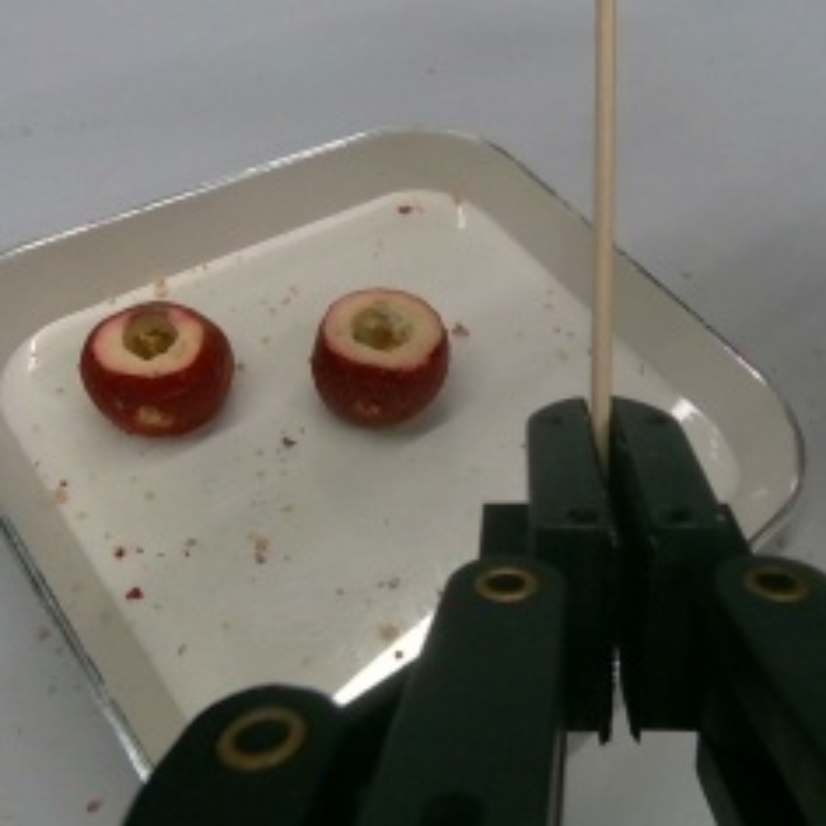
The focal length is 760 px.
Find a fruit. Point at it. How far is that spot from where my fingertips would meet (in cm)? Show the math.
Where the fingertips would meet: pixel (583, 470), depth ≈ 11.4 cm
Fruit: pixel (155, 355), depth ≈ 16.0 cm
Forward = object depth - fingertip depth = 16.0 - 11.4 = 4.6 cm
Right of the fingertips ≈ -8.6 cm
Down from the fingertips ≈ -2.1 cm
Total distance = √(forward² + right² + down²) = √(4.6² + (-8.6)² + (-2.1)²) = 10.0 cm
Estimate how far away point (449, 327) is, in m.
0.197
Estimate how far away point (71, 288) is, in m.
0.176
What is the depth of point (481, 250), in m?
0.216
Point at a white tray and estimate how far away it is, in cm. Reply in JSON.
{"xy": [243, 551], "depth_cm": 15.2}
